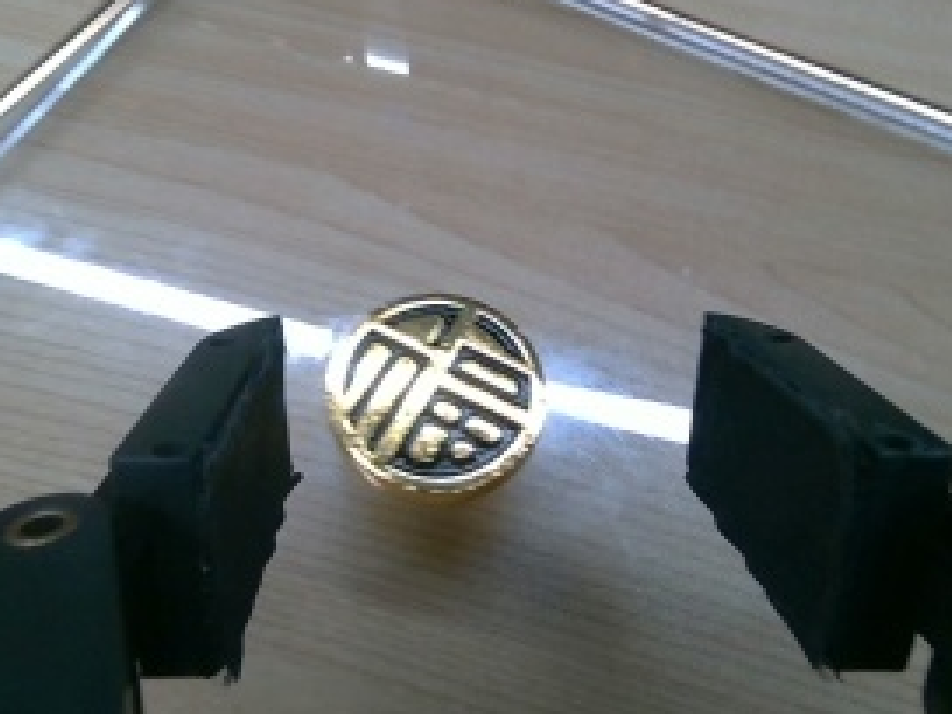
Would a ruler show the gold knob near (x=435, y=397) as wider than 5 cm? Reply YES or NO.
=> NO.
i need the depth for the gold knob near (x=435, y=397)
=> 11.2 cm.
